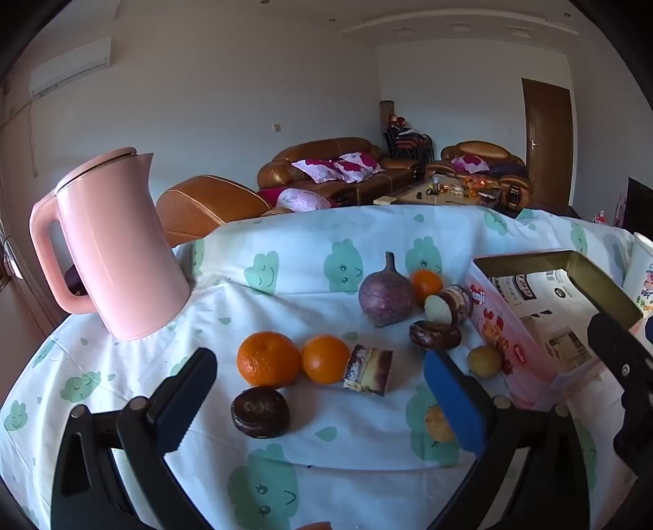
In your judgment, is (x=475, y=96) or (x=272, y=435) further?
(x=475, y=96)

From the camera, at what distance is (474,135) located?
117.89 inches

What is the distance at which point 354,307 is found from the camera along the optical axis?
0.249 metres

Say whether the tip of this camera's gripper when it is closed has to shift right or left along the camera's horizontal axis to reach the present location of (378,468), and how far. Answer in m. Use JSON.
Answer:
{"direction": "right", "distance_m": 0.035}

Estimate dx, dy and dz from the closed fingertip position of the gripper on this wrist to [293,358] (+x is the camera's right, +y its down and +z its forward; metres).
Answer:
(-0.018, 0.022, 0.043)

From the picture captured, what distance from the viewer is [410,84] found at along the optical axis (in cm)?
317.5

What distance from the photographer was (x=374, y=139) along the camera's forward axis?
372.3 cm

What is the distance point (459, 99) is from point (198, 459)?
15.508 ft

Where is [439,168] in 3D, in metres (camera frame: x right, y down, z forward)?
(1.679, -1.536, 2.954)

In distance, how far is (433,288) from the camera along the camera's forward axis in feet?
0.720

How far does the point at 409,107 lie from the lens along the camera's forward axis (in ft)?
11.292

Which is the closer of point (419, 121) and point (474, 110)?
point (474, 110)

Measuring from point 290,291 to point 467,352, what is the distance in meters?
0.197

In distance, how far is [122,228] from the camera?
207mm

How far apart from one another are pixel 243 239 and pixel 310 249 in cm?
9.2

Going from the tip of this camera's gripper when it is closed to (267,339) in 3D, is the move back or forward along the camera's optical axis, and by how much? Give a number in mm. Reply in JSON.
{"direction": "forward", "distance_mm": 45}

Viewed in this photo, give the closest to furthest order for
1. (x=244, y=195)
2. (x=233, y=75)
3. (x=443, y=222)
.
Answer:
(x=443, y=222) → (x=244, y=195) → (x=233, y=75)

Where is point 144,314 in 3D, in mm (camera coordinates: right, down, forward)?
(-208, 42, 243)

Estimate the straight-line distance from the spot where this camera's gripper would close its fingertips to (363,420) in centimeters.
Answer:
6.8

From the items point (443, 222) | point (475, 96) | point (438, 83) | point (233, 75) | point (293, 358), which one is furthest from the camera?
point (438, 83)

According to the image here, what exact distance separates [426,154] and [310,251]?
4.185 meters

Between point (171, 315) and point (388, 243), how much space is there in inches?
10.91

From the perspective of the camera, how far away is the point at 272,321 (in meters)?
0.240

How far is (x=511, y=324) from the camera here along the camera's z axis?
141 mm

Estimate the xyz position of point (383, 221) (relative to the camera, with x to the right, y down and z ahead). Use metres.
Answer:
(0.078, -0.069, 0.287)

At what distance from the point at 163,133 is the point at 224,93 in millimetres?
759

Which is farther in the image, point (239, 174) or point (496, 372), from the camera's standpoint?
point (239, 174)
